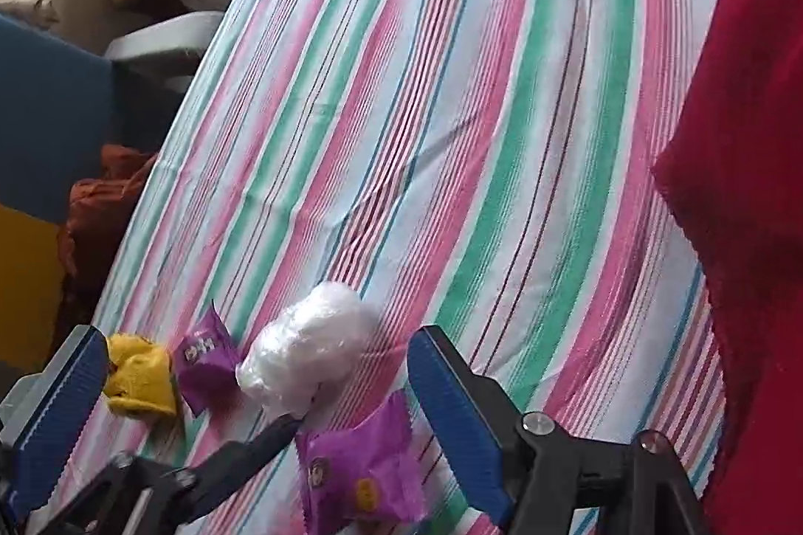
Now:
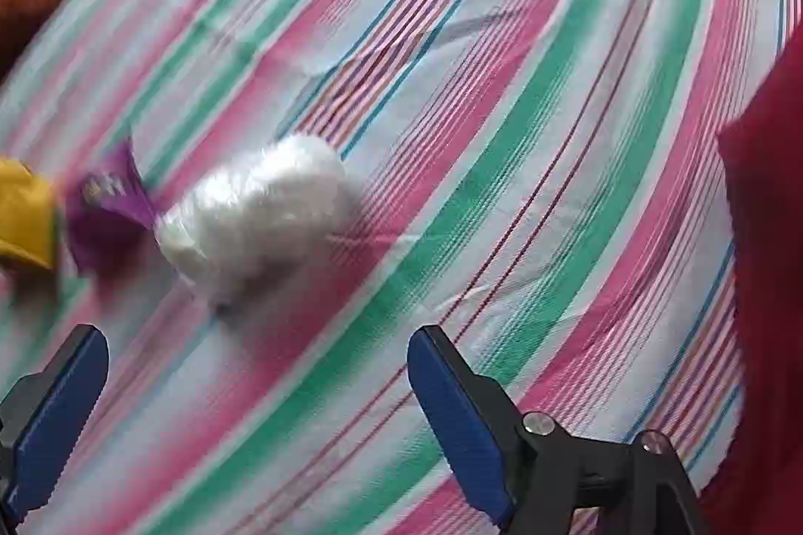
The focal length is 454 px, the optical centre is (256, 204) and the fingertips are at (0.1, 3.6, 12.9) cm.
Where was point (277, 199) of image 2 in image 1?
[306, 340]
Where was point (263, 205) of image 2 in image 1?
[298, 345]
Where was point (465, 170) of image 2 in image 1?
[451, 276]
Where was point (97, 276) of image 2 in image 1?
[210, 413]
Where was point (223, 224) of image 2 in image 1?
[276, 365]
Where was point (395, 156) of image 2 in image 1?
[400, 279]
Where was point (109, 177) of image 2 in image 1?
[201, 338]
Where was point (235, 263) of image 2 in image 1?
[291, 390]
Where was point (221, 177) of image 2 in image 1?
[270, 331]
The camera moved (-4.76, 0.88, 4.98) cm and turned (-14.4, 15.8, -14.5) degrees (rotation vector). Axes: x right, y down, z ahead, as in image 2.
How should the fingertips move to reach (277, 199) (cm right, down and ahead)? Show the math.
Match in image 1: (306, 340)
Lens distortion: small
With the camera's turn undone = (306, 340) rotated by (14.4, -15.8, 14.5) degrees = (160, 216)
Shift in x = 160 − 277 = -117 px
Pixels from centre = 160 − 256 = -96 px
Depth = (focal length × move right − pixels from centre × move ahead) ÷ shift = (454 × (-4.76) − (-96) × 4.98) ÷ (-117) = (-2161.04 − (-478.08)) ÷ (-117) = -1682.96 ÷ (-117) = 14.4 cm
Right of the camera = (x − centre x) × depth ÷ focal length = (277 − 256) × 14.4 ÷ 454 = 0.7 cm
Down from the camera = (y − centre y) × depth ÷ focal length = (199 − 204) × 14.4 ÷ 454 = -0.2 cm
From the fingertips = (right, down, depth) − fingertips = (0.7, -0.2, 14.4) − (0.1, 3.6, 12.9) = (0.6, -3.8, 1.5) cm
Between the fingers? no
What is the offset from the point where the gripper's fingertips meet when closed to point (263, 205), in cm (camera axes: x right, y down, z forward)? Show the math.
Match in image 1: (298, 345)
Lens distortion: small
With the camera's turn undone = (298, 345) rotated by (14.4, -15.8, 14.5) degrees = (152, 219)
Shift in x = 152 − 263 = -111 px
Pixels from centre = 152 − 256 = -104 px
Depth = (focal length × move right − pixels from centre × move ahead) ÷ shift = (454 × (-4.76) − (-104) × 4.98) ÷ (-111) = (-2161.04 − (-517.92)) ÷ (-111) = -1643.12 ÷ (-111) = 14.8 cm
Right of the camera = (x − centre x) × depth ÷ focal length = (263 − 256) × 14.8 ÷ 454 = 0.2 cm
Down from the camera = (y − centre y) × depth ÷ focal length = (205 − 204) × 14.8 ÷ 454 = 0.0 cm
From the fingertips = (right, down, depth) − fingertips = (0.2, 0.0, 14.8) − (0.1, 3.6, 12.9) = (0.1, -3.6, 1.9) cm
Between the fingers? no
